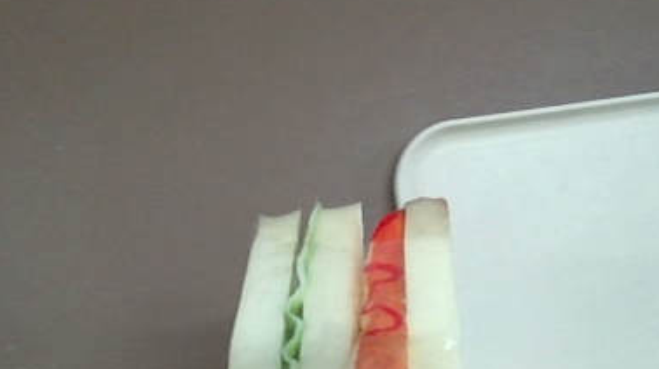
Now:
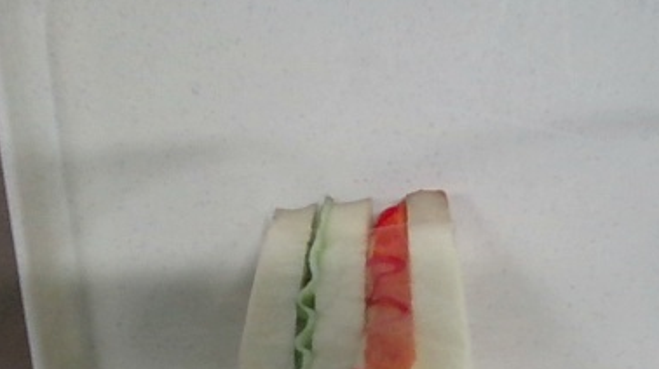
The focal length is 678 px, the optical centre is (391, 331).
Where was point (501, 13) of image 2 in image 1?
[626, 161]
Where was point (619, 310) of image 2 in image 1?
out of view
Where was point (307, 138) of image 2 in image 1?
[539, 227]
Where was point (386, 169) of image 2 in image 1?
[578, 238]
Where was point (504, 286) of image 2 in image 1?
[639, 290]
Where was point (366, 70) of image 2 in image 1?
[565, 192]
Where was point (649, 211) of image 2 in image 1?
out of view
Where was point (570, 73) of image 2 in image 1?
out of view
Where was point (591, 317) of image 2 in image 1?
out of view
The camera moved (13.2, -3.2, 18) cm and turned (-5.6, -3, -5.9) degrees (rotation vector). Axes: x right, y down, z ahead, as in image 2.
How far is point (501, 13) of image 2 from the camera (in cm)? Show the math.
Match in image 1: (626, 161)
Lens distortion: small
Corrected for the turn = (626, 161) rotated by (5.6, 3, 5.9) degrees = (695, 113)
Disparity in x = 695 − 501 = 194 px
Pixels from centre = 695 − 391 = 304 px
Depth = (focal length × move right − pixels from centre × move ahead) / disparity = (678 × 13.2 − 304 × 18) / 194 = (8949.6 − 5472) / 194 = 3477.6 / 194 = 17.9 cm
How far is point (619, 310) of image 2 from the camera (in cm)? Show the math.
Match in image 1: out of view, so can't triangulate
Depth ≈ 19.1 cm
